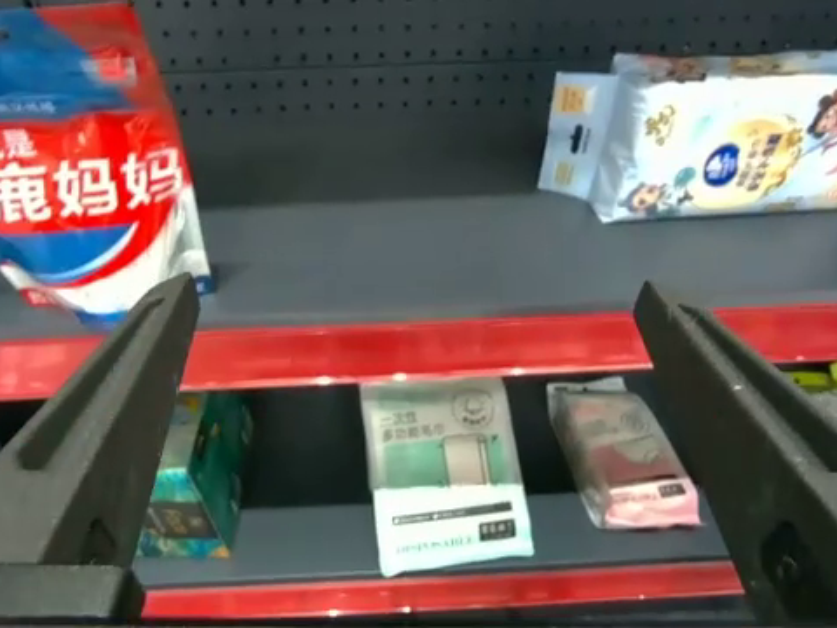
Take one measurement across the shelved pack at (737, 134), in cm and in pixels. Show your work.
Real size ≈ 10.8 cm
Edge pixels: (735, 58), (739, 210)
Apparent size = √((739 − 735)² + (210 − 58)²) = 152 px
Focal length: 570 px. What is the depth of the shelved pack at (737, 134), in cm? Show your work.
Depth = focal length × real size ÷ apparent size = 570 × 10.8 ÷ 152 = 40.5 cm
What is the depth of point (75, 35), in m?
0.255
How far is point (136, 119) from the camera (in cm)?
29.5
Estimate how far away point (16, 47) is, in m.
0.257
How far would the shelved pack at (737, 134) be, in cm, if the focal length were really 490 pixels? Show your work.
Depth = focal length × real size ÷ apparent size = 490 × 10.8 ÷ 152 = 34.8 cm
